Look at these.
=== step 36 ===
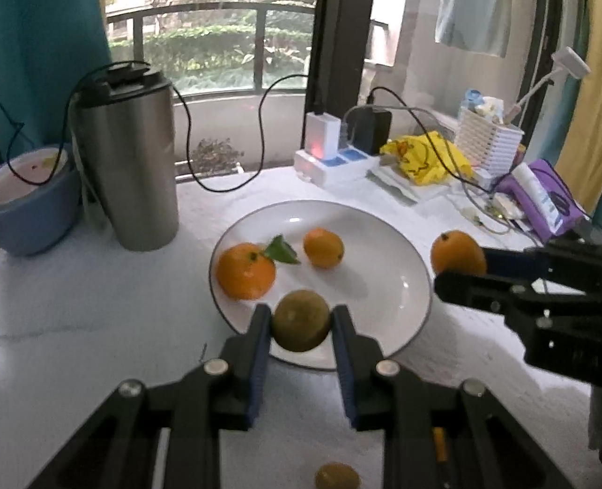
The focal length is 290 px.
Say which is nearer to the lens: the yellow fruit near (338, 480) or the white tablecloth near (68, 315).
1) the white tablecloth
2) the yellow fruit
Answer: 2)
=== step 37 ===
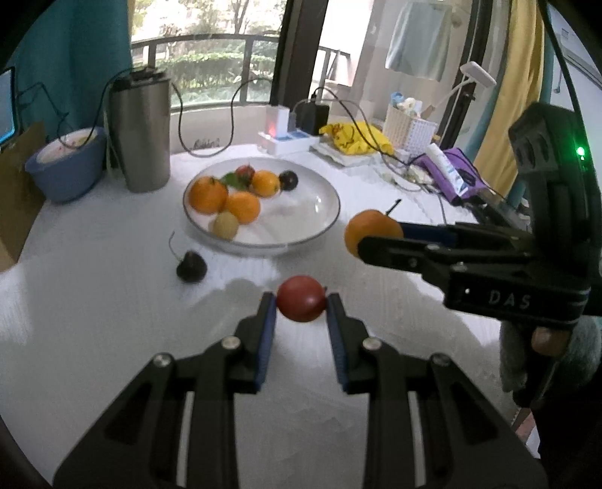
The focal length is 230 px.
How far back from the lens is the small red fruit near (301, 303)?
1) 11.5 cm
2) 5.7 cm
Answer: 1)
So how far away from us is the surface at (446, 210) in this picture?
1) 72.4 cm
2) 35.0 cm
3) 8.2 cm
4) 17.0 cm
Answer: 2)
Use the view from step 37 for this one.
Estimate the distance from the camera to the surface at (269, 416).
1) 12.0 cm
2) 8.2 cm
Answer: 1)
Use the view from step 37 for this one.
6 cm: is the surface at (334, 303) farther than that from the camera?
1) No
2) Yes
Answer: 2)
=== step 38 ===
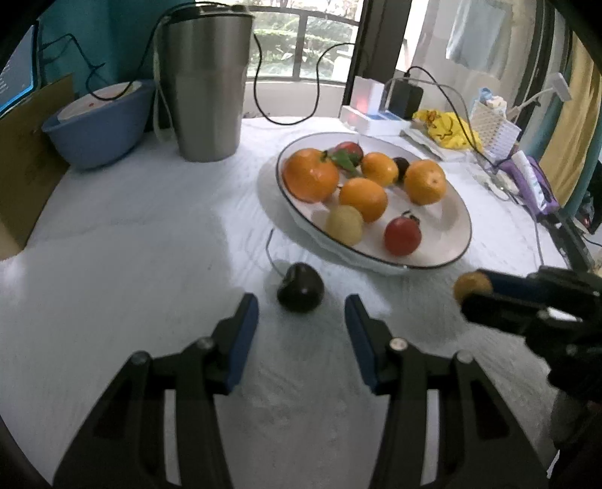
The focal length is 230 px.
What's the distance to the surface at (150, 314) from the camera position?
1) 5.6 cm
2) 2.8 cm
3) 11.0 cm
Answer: 3)
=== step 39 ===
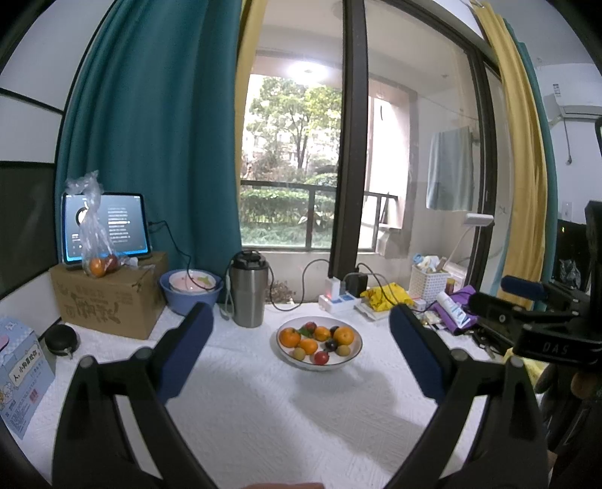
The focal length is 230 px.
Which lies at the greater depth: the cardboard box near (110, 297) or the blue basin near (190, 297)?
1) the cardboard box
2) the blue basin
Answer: 2)
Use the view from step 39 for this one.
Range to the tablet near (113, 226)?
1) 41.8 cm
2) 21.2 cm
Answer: 1)
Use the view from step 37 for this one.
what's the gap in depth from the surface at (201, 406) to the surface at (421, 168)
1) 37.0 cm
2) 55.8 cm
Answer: 1)
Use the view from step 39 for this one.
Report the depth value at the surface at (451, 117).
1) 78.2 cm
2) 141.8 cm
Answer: 1)
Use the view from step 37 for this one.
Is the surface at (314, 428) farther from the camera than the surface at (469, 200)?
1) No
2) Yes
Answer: 1)
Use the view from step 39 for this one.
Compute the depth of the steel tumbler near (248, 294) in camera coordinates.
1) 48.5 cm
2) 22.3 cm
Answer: 1)
